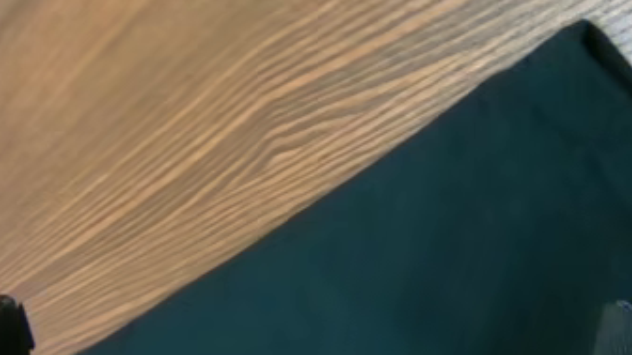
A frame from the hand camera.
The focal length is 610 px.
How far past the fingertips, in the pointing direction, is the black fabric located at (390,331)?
Approx. 7.7 centimeters.

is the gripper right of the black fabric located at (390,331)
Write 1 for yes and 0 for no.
0

